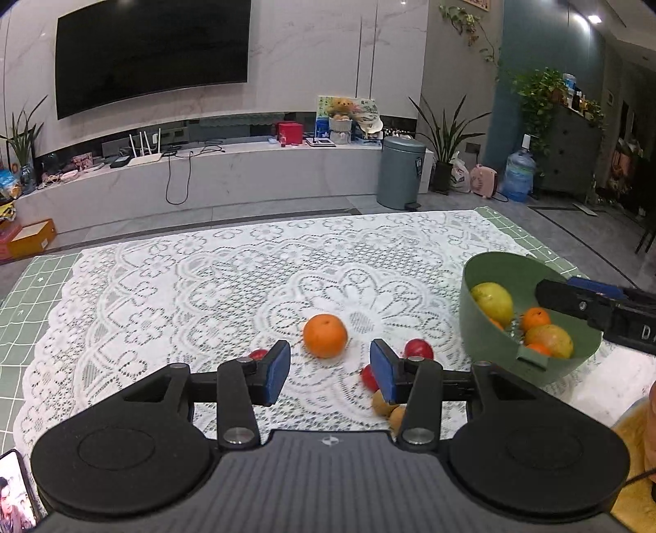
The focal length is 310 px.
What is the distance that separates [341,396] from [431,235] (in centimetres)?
40.6

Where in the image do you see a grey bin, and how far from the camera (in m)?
(401, 172), 1.648 m

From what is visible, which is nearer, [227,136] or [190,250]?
[190,250]

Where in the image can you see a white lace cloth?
(205,295)

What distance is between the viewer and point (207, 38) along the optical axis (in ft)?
3.997

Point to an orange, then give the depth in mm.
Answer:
[325,335], 306 mm

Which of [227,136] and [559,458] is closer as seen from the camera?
[559,458]

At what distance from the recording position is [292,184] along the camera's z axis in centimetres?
172.8

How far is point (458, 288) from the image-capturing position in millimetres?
442

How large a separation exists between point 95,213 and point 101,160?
38.2 cm

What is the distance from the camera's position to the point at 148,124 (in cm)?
144.5

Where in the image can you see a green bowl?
[484, 328]

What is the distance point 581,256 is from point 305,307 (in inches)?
81.35

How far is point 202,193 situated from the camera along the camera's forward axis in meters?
1.576

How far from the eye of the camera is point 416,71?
1.755 metres

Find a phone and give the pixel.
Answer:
(17, 498)

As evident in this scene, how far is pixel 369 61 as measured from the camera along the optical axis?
1.646 metres

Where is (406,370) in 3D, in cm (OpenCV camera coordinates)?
(2.9, 3.6, 10.8)

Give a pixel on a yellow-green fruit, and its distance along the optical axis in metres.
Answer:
[494, 302], 0.324 metres

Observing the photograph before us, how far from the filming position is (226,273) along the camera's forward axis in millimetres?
440

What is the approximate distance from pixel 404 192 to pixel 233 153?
995 mm

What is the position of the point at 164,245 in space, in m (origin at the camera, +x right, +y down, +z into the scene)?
(-0.299, -0.051, 0.497)

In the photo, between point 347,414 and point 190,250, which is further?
point 190,250
